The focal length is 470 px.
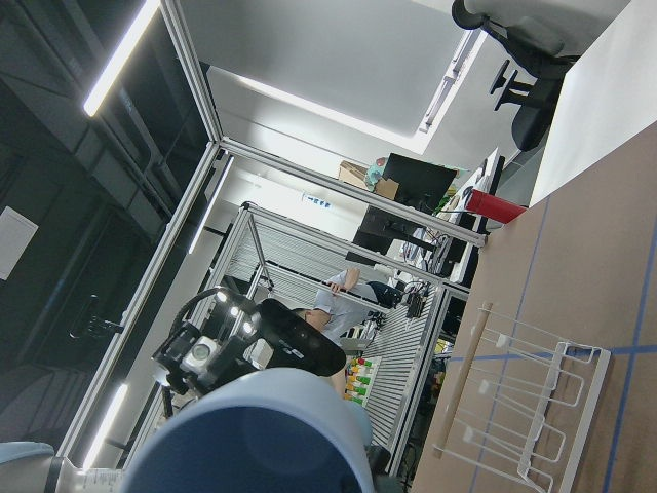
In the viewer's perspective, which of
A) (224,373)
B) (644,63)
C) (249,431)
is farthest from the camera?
(644,63)

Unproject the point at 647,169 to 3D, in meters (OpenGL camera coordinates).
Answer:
(0.512, 0.120, -0.758)

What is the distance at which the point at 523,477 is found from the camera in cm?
76.2

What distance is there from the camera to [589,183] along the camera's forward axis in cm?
94.1

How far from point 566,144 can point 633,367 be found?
95.8cm

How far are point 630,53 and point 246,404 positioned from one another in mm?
1418

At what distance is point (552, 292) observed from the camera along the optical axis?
0.926 meters

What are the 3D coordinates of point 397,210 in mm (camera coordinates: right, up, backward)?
(221, 111, -1514)

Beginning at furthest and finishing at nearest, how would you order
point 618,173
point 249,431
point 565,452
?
1. point 618,173
2. point 565,452
3. point 249,431

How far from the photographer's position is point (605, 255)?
789mm

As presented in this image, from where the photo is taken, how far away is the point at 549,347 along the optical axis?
860 millimetres

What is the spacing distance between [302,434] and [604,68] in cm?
148.7

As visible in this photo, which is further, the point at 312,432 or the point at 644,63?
the point at 644,63

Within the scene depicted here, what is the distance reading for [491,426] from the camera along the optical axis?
0.973 meters

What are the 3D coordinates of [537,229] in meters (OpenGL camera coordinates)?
(0.494, 0.036, -1.120)

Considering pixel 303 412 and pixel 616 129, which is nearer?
pixel 303 412

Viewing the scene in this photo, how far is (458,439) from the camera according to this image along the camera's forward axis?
3.663ft

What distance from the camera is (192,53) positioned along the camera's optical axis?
3.687 feet

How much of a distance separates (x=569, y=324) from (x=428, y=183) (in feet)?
5.053

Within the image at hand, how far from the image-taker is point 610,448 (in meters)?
0.606

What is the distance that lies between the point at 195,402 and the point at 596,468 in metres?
0.641

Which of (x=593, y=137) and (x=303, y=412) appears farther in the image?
(x=593, y=137)

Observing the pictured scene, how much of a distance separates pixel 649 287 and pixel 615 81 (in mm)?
825
